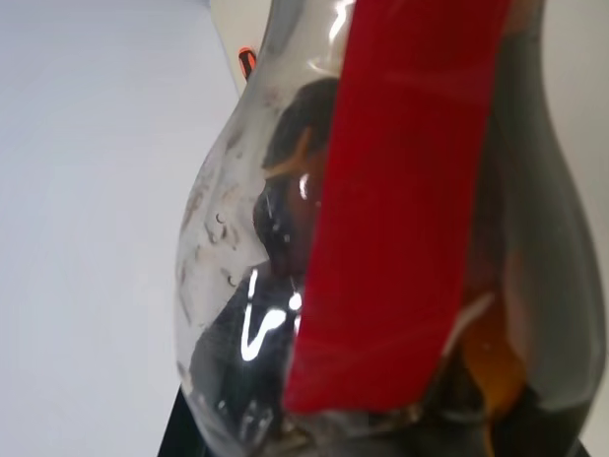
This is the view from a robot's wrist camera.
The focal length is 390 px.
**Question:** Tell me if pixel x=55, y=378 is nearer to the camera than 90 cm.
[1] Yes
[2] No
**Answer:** 1

